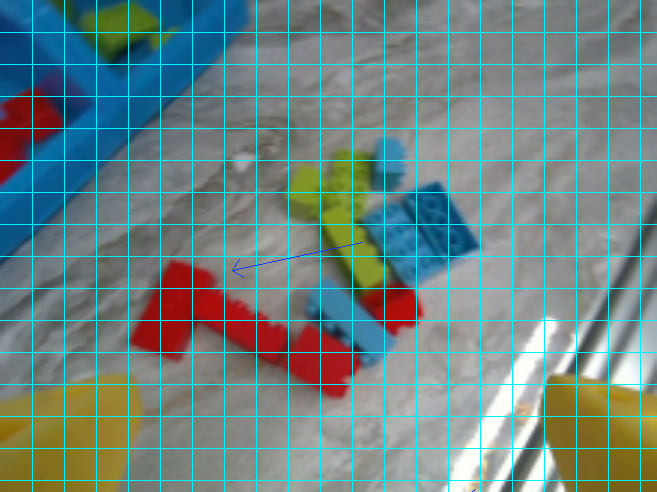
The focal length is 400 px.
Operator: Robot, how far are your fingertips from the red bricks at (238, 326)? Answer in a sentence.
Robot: It measures 176 millimetres.
